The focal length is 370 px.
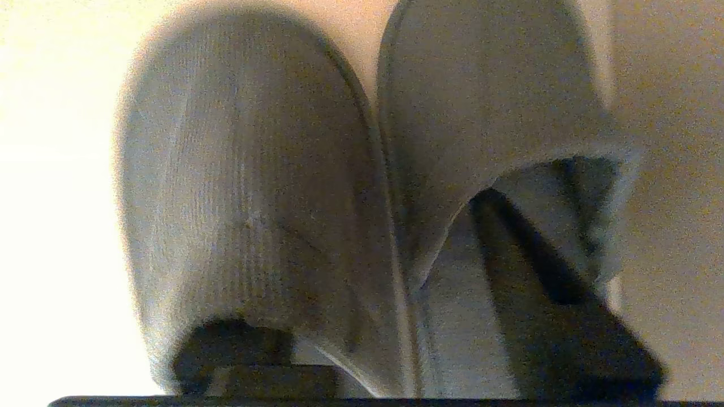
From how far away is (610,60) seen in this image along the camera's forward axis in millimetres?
179

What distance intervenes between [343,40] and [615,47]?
0.441 feet

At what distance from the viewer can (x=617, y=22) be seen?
0.579 feet

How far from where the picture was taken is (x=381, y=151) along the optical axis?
0.134 metres

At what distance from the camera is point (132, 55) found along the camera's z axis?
0.507ft

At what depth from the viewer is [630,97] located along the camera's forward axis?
172 millimetres

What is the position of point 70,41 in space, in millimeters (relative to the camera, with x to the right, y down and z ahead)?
(-122, -69, 150)

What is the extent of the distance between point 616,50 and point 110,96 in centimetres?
23.6

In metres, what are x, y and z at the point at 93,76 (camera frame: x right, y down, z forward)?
(-0.115, -0.055, 0.153)

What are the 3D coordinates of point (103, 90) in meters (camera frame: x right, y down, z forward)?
(-0.112, -0.049, 0.154)

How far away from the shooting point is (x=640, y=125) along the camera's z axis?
16.9 cm

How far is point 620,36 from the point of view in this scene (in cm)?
17.5

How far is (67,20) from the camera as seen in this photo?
0.491 ft

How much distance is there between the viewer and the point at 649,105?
0.165 meters
